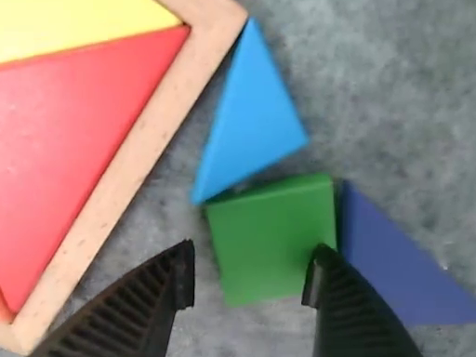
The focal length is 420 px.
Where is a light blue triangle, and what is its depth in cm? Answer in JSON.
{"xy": [248, 119], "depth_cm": 10.5}
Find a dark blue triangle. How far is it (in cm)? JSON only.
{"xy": [393, 264], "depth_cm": 12.7}
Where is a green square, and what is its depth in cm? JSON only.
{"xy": [271, 235], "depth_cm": 12.1}
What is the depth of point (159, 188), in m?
0.124
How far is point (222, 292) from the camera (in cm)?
13.7
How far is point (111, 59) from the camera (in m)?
0.101
